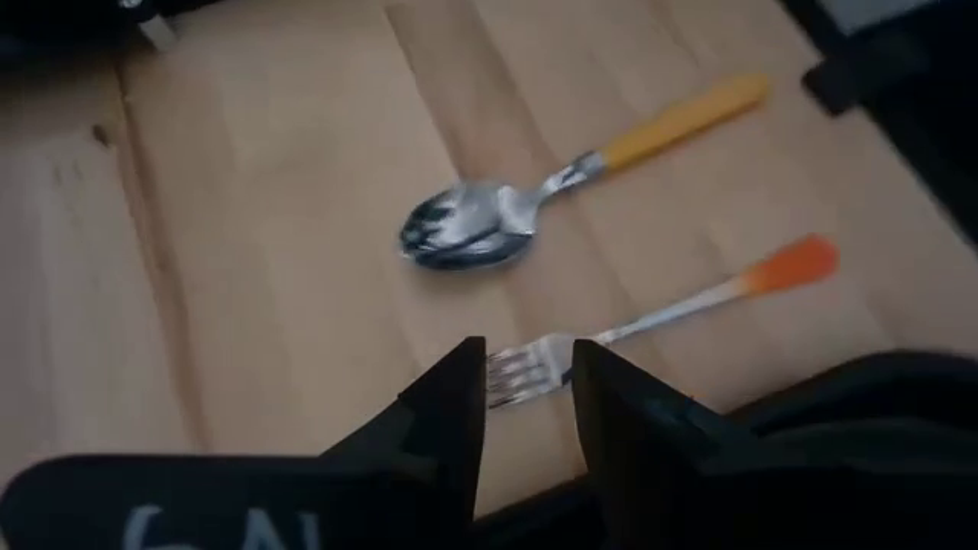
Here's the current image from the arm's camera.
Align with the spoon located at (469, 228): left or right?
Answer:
For the spoon located at (469, 228), it's left.
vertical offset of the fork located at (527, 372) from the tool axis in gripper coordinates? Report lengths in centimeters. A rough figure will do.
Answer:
The gripper should go 5 cm down.
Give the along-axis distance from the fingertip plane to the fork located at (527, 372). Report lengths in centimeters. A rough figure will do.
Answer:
The fork located at (527, 372): 8 cm.
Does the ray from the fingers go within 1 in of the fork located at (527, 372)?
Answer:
No
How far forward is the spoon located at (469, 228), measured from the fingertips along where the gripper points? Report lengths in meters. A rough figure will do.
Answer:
Something like 0.10 m.
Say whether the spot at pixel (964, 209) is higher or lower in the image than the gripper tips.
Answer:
The spot at pixel (964, 209) is higher in the image.
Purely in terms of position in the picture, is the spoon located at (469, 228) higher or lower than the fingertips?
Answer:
The spoon located at (469, 228) is higher in the picture.
